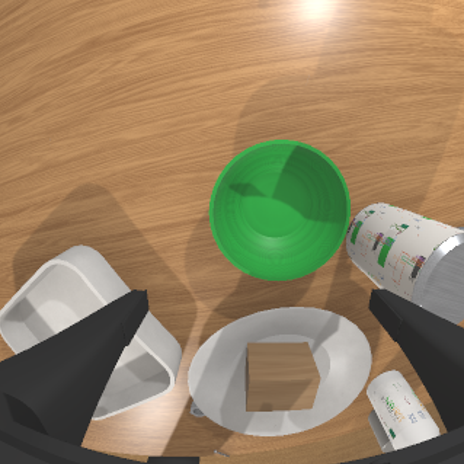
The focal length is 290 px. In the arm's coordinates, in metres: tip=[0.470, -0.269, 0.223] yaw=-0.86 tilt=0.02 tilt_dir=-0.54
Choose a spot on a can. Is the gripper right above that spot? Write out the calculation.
Can: at (419, 259)
Where the gripper would land: (249, 233)
Error right in the image ≈ 0.094 m
Error up in the image ≈ 0.011 m (as if seen from straight overhead; perspective puts the point's pixel below the landing spot)
Image right, in the arm's axes = (cos(yaw), sin(yaw)) = (cos(-0.86), sin(-0.86)) = (0.652, -0.758)
Image up, in the arm's axes = (-sin(yaw), cos(yaw)) = (0.758, 0.652)
Move = error right · image right + error up · image up = 0.094 · (0.652, -0.758) + 0.011 · (0.758, 0.652) = (0.070, -0.064) m
New position = tip + move = (0.470, -0.269) + (0.070, -0.064) = (0.540, -0.333) m
Distance to move = √(0.070² + (-0.064)²) = 0.095 m
Lined up (within 0.02 m)? 0.095 ≥ 0.02, so no
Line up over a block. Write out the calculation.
Block: at (280, 377)
Where the gripper would land: (249, 233)
Error right in the image ≈ 0.026 m
Error up in the image ≈ -0.115 m
Image right, in the arm's axes = (cos(yaw), sin(yaw)) = (cos(-0.86), sin(-0.86)) = (0.652, -0.758)
Image up, in the arm's axes = (-sin(yaw), cos(yaw)) = (0.758, 0.652)
Move = error right · image right + error up · image up = 0.026 · (0.652, -0.758) + (-0.115) · (0.758, 0.652) = (-0.070, -0.095) m
New position = tip + move = (0.470, -0.269) + (-0.070, -0.095) = (0.400, -0.364) m
Distance to move = √((-0.070)² + (-0.095)²) = 0.118 m
Already lined up (within 0.02 m)? 0.118 ≥ 0.02, so no
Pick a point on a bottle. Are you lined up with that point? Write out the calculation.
Bottle: at (400, 410)
Where the gripper would land: (249, 233)
Error right in the image ≈ 0.165 m
Error up in the image ≈ -0.188 m
Image right, in the arm's axes = (cos(yaw), sin(yaw)) = (cos(-0.86), sin(-0.86)) = (0.652, -0.758)
Image up, in the arm's axes = (-sin(yaw), cos(yaw)) = (0.758, 0.652)
Move = error right · image right + error up · image up = 0.165 · (0.652, -0.758) + (-0.188) · (0.758, 0.652) = (-0.035, -0.248) m
New position = tip + move = (0.470, -0.269) + (-0.035, -0.248) = (0.435, -0.517) m
Distance to move = √((-0.035)² + (-0.248)²) = 0.250 m
Lined up (within 0.02 m)? 0.250 ≥ 0.02, so no
